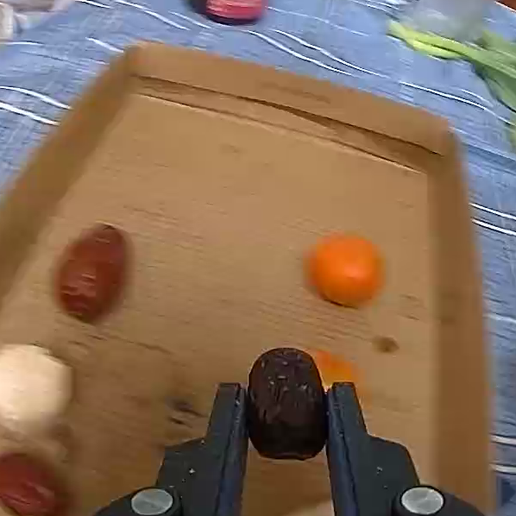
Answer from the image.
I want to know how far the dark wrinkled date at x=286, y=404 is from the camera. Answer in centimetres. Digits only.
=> 11
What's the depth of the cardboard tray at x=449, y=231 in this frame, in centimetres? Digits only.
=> 27
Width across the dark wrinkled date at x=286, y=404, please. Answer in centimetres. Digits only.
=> 2
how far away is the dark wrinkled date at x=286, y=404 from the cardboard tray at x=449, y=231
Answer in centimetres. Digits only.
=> 19
